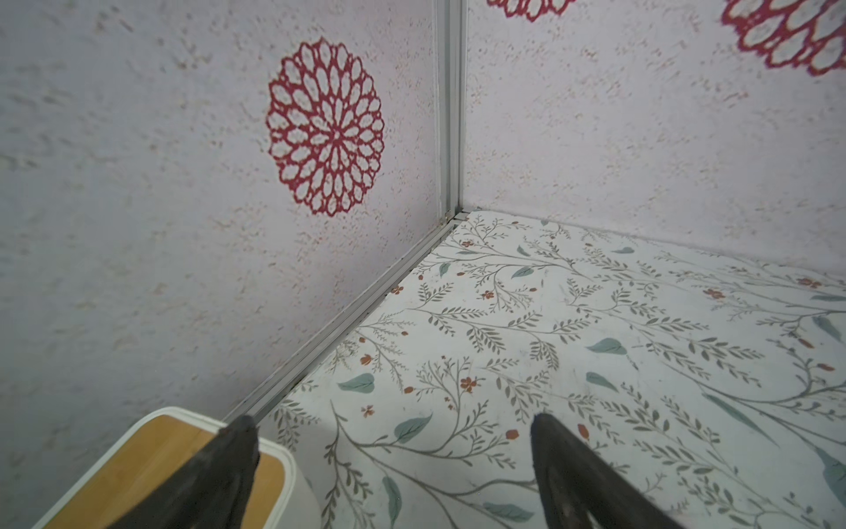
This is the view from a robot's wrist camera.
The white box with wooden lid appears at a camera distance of 17.6 cm.
